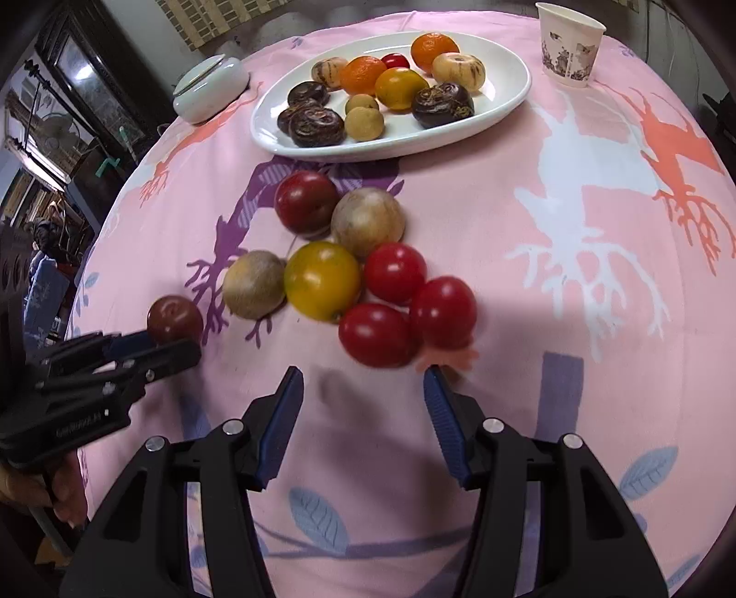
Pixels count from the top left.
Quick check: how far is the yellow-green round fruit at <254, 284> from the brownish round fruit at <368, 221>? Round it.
0.07 meters
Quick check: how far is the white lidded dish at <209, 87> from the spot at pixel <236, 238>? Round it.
0.33 meters
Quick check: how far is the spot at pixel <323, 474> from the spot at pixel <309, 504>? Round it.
0.02 meters
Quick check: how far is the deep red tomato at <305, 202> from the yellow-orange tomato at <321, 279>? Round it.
0.05 meters
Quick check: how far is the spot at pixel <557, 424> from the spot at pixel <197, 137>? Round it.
0.51 meters
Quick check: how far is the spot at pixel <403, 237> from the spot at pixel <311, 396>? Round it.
0.10 meters
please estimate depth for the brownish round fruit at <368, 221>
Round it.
0.14 meters
